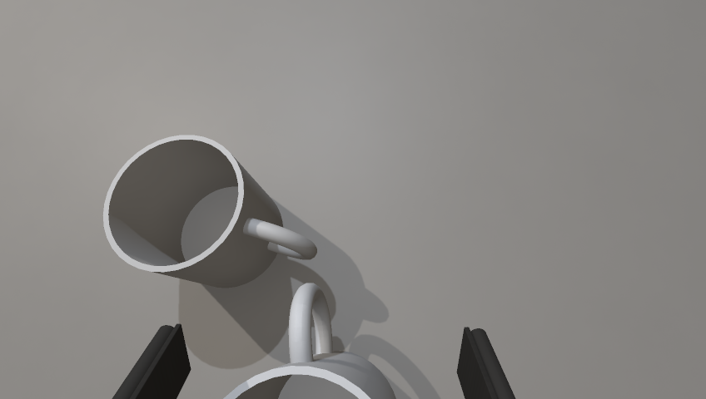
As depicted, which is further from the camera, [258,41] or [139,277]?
[258,41]

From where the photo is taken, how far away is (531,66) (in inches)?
11.75

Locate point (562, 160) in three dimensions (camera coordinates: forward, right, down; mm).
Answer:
(270, 153, -29)

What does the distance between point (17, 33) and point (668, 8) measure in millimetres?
590

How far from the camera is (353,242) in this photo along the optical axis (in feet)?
0.87

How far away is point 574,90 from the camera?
0.946ft

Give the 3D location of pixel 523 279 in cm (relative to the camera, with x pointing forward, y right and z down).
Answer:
(24.6, 11.3, 5.3)

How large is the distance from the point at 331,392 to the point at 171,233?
15.2 cm

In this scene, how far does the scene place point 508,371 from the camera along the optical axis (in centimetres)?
22.9

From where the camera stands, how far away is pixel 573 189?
0.861 feet

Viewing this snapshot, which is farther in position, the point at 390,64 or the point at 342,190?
the point at 390,64

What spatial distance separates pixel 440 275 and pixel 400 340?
0.05 m

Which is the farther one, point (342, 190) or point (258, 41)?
point (258, 41)

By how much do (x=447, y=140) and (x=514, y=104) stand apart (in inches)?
2.40

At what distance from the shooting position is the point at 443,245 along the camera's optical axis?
258 millimetres

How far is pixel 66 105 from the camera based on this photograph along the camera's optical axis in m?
0.33

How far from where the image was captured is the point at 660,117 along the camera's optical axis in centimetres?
27.4
